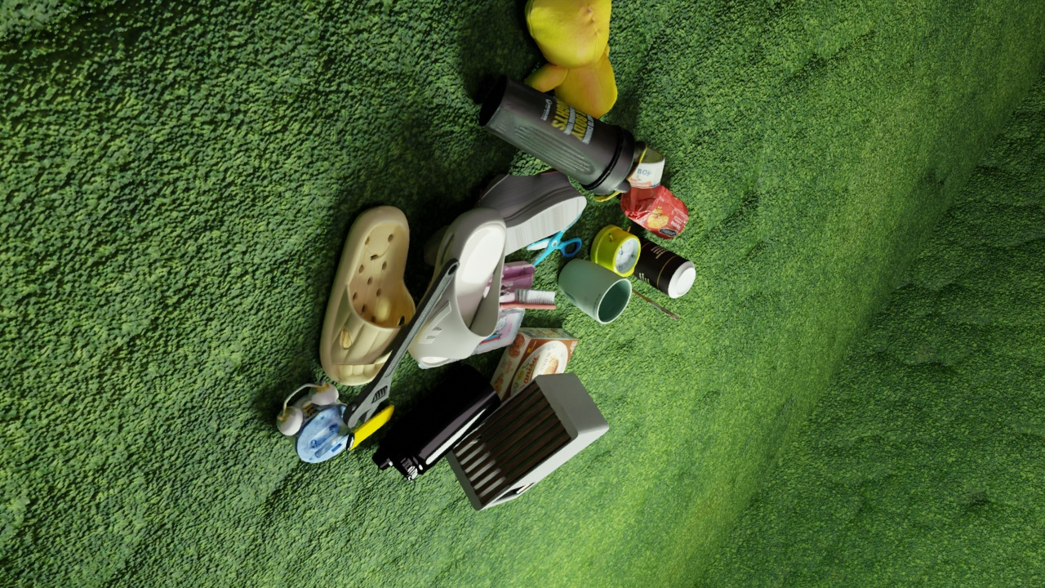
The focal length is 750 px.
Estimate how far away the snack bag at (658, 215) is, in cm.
130.3
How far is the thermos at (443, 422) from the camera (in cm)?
113.9
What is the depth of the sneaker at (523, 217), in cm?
103.1
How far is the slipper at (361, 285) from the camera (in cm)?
94.7
